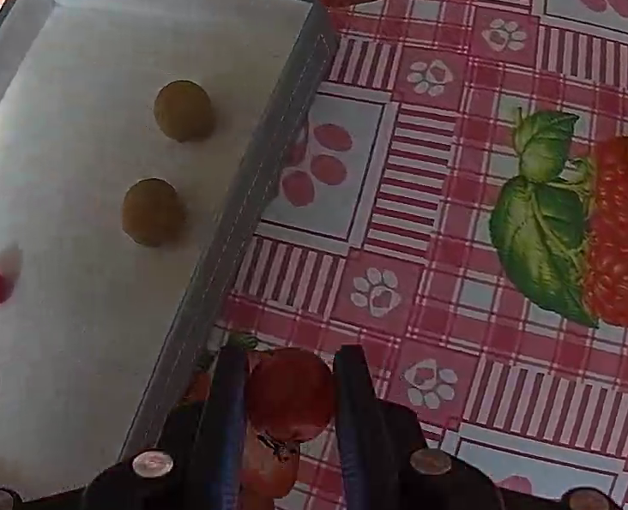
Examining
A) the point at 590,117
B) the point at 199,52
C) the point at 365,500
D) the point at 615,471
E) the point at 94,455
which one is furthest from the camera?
the point at 199,52

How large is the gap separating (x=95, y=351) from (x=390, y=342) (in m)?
0.129

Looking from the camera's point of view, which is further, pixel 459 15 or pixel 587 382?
pixel 459 15

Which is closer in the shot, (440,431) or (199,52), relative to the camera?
(440,431)

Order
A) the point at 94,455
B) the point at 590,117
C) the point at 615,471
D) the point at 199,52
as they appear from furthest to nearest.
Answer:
the point at 199,52, the point at 94,455, the point at 590,117, the point at 615,471

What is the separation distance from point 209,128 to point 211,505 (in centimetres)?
18.6

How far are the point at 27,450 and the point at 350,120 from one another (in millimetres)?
218

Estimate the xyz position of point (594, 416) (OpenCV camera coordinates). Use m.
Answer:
(0.103, 0.059, 0.167)

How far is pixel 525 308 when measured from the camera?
182 mm

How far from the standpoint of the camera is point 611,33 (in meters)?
0.192

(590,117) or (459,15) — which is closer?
(590,117)

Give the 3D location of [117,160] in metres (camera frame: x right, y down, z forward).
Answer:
(-0.094, -0.045, 0.239)

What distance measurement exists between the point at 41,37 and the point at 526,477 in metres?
0.349

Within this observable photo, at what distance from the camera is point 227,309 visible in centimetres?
21.3

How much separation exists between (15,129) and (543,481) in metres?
0.317

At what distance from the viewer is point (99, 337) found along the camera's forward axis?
0.221 metres

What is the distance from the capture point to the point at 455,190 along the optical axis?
198mm

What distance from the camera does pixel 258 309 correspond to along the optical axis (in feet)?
0.686

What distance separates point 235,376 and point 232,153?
138 mm

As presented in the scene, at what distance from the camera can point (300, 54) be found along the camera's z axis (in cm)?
19.2

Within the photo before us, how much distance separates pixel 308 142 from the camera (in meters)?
0.219

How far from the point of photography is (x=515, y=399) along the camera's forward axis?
17.6cm

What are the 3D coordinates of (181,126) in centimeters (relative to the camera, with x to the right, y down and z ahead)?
(-5.6, -5.4, 21.4)
